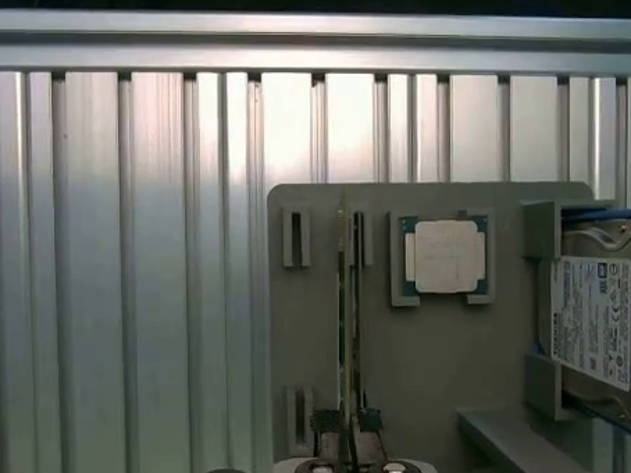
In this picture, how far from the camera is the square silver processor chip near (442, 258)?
Approximately 32.9 cm
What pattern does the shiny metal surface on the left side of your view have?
Long parallel grooves
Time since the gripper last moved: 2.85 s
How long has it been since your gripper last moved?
It has been 2.85 s since my gripper last moved.
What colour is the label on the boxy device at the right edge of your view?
White
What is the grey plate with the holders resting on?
A ridged metal surface
